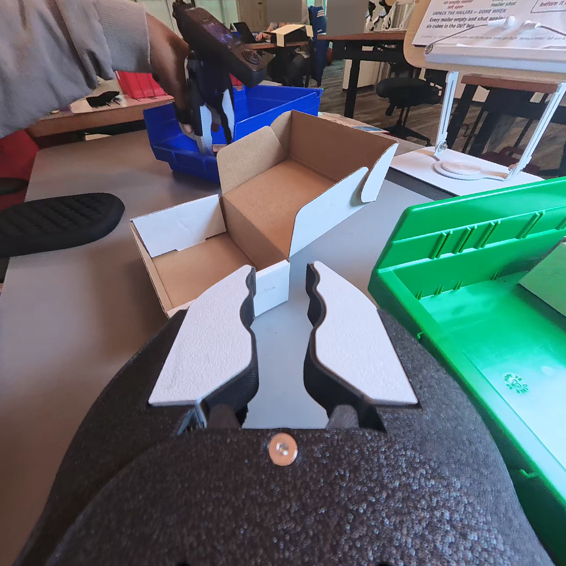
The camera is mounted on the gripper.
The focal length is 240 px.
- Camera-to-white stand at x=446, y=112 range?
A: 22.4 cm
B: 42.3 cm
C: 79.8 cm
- B: 42.3 cm
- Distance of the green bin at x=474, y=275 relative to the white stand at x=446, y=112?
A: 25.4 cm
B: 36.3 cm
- B: 36.3 cm
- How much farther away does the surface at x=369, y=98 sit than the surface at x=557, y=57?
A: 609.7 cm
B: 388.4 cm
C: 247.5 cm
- B: 388.4 cm
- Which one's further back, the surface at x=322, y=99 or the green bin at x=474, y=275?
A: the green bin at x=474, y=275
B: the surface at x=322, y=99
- B: the surface at x=322, y=99
